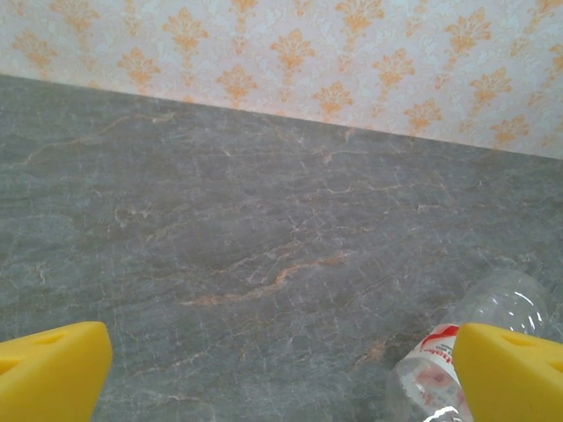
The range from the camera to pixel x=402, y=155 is 51.3 cm.
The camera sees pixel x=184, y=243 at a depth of 36.0 cm.
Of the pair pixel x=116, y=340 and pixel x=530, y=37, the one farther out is pixel x=530, y=37.
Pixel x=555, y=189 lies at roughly 51.7 cm from the camera.
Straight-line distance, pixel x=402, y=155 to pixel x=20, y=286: 48.8 cm.
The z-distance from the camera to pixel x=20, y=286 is 30.7 cm.
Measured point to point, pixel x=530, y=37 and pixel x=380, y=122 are 20.7 cm apart.
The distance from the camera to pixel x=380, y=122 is 54.0 cm.
